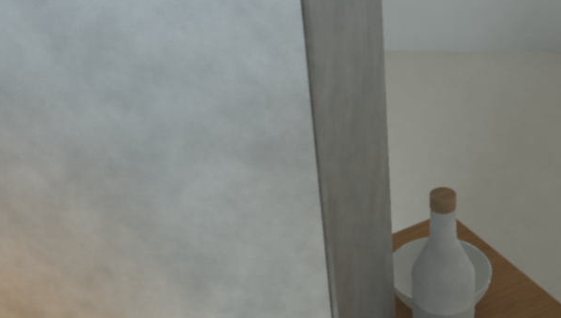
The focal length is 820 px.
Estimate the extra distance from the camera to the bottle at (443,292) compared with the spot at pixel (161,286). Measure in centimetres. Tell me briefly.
by 32.9 cm

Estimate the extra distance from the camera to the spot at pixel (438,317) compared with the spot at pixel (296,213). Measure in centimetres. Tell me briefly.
by 42.1 cm

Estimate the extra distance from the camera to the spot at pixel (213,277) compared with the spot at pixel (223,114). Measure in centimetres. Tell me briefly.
by 8.3 cm

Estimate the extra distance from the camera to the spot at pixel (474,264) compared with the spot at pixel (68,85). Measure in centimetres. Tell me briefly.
by 67.8 cm

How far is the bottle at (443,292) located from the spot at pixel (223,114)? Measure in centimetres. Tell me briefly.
It's about 52.2 cm.

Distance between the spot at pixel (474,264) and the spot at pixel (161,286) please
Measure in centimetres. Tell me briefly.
I get 70.8 cm.

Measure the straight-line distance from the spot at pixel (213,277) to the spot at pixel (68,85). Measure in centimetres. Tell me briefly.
I'd say 18.2 cm.

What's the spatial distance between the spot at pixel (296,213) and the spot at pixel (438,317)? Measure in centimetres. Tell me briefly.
Somewhere around 48.2 cm.

